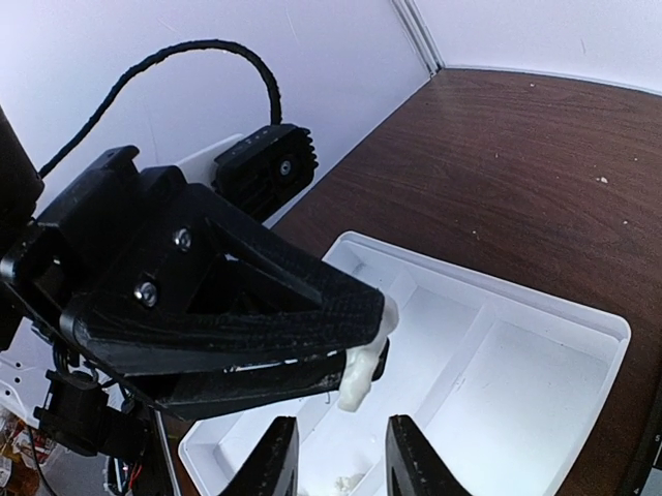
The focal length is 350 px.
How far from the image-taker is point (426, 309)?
0.947ft

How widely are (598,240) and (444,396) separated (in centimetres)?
18.0

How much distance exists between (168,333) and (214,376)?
2.8 cm

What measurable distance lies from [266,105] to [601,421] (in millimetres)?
544

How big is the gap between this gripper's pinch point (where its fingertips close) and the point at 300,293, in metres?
0.043

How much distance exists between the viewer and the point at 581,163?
0.940 feet

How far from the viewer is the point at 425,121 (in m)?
0.480

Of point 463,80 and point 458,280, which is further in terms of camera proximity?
point 463,80

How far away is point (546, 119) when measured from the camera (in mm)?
349

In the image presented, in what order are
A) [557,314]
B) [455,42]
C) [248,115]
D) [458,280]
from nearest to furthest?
[557,314]
[458,280]
[248,115]
[455,42]

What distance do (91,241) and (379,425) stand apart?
0.236 m

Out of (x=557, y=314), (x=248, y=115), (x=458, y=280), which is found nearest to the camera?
(x=557, y=314)

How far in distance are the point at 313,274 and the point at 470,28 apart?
578mm

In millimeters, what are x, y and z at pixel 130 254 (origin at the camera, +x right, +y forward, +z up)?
(-61, 92, -3)

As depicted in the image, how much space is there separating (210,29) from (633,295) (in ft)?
1.865

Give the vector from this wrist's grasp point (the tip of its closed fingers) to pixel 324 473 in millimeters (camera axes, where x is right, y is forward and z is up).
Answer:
(-11, 146, -127)

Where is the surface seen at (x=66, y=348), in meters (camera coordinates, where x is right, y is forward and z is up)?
(-0.108, 0.108, -0.042)

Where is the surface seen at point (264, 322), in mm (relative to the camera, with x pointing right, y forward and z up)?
(-18, 85, -19)

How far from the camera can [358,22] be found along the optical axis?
1.696 ft

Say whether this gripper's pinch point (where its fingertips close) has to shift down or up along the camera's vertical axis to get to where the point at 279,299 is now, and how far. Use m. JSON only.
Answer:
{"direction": "up", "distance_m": 0.037}

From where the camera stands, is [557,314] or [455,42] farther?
[455,42]

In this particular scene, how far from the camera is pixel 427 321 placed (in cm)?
28.1

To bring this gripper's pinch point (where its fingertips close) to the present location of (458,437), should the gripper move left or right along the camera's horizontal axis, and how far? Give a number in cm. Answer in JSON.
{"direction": "right", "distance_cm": 8.3}

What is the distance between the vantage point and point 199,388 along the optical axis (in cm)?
10.0

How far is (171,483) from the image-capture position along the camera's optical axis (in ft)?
0.986

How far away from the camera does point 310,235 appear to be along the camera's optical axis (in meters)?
0.450

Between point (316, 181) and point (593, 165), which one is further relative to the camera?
point (316, 181)
